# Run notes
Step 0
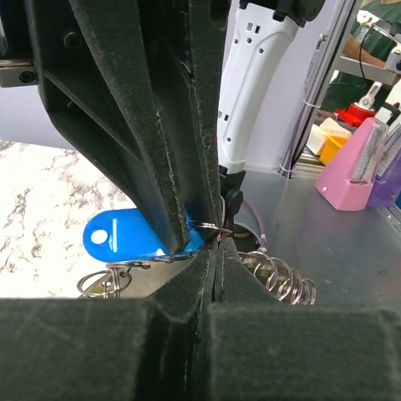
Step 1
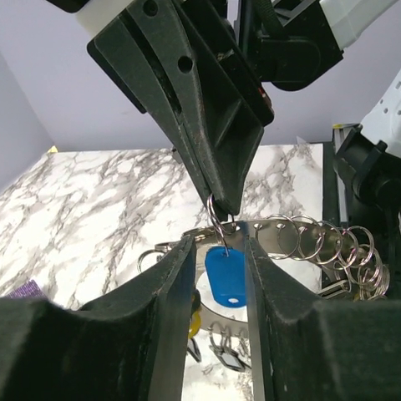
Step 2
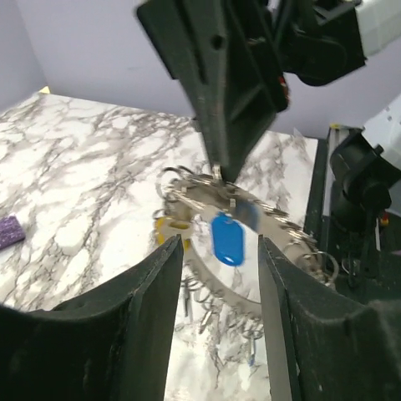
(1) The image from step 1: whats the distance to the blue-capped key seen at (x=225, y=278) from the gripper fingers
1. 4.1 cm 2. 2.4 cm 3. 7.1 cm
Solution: 2
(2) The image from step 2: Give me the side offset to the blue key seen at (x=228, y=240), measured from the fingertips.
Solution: right by 0.3 cm
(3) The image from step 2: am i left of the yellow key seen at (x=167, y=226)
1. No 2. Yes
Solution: 1
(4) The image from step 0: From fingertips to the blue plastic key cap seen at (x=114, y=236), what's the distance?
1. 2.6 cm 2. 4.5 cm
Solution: 2
